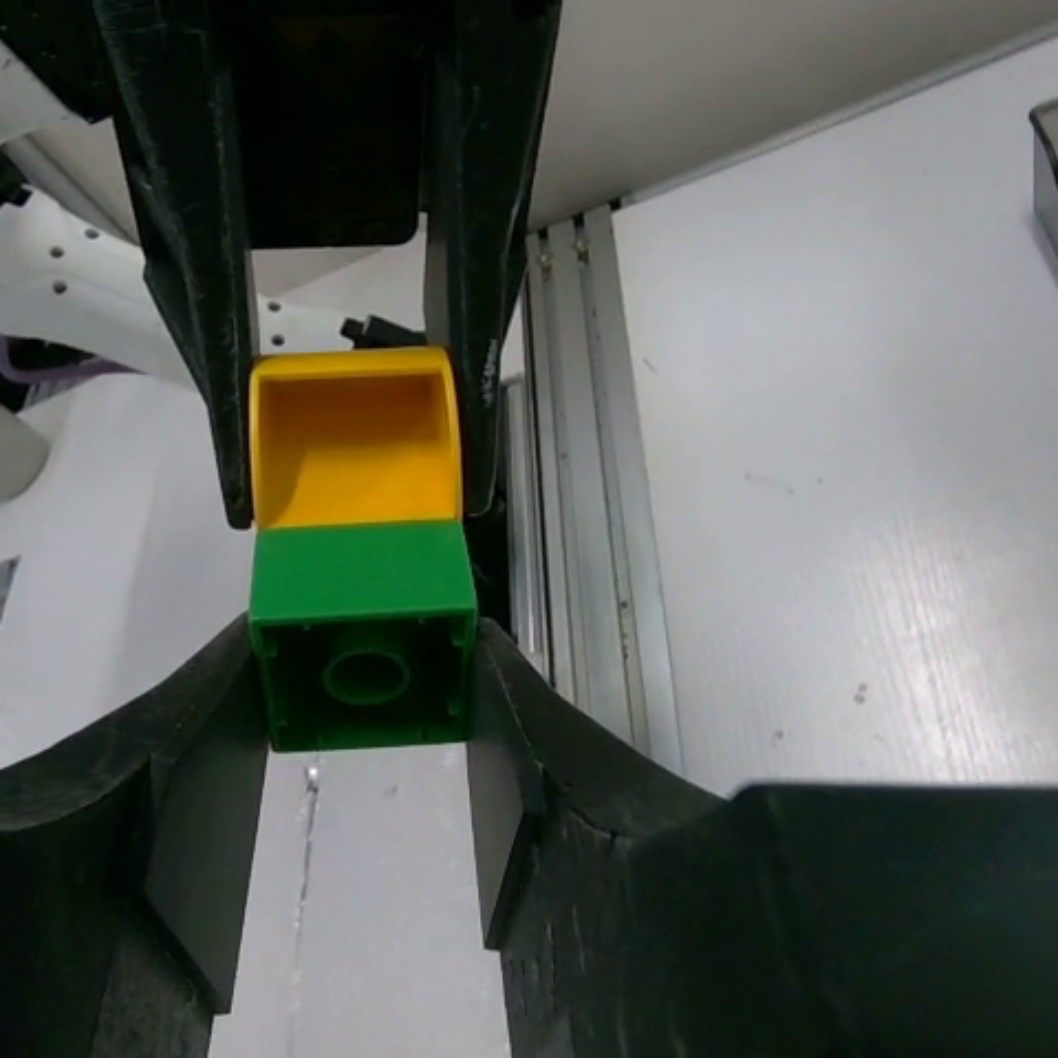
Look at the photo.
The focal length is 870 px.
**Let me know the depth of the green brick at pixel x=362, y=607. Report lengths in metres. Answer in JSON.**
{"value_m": 0.120}

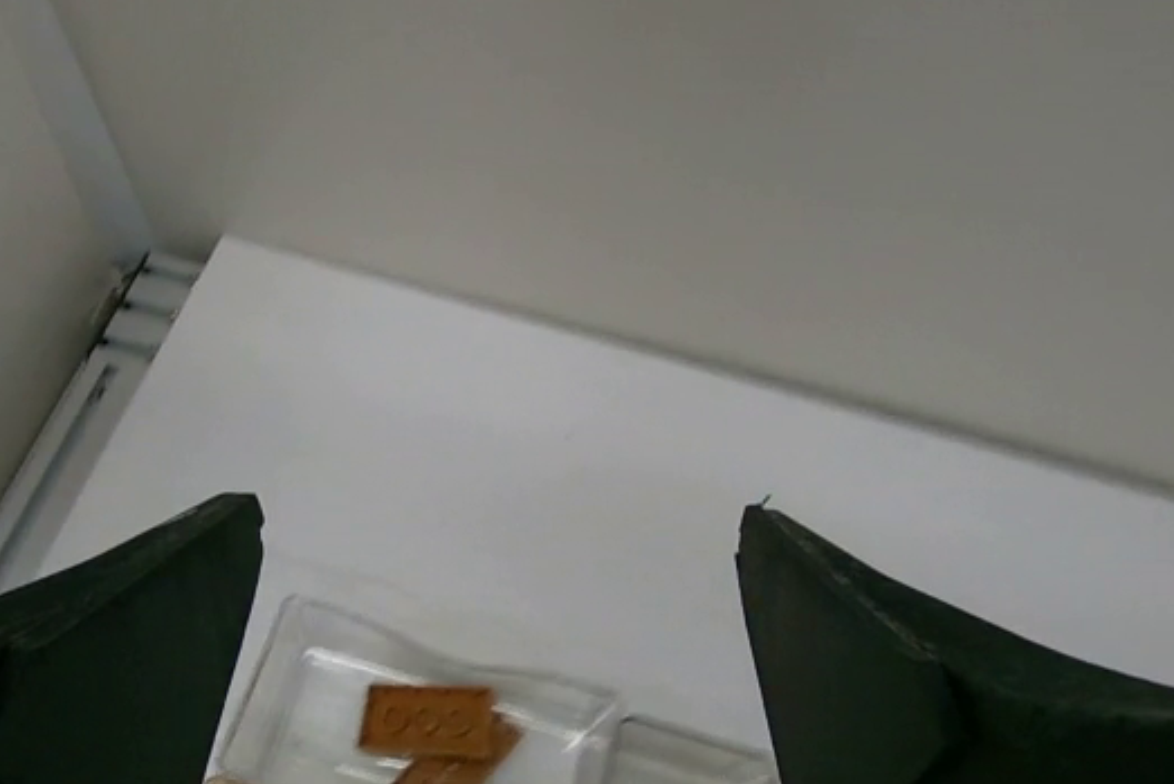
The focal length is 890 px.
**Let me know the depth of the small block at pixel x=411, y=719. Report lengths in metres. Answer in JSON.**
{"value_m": 0.423}

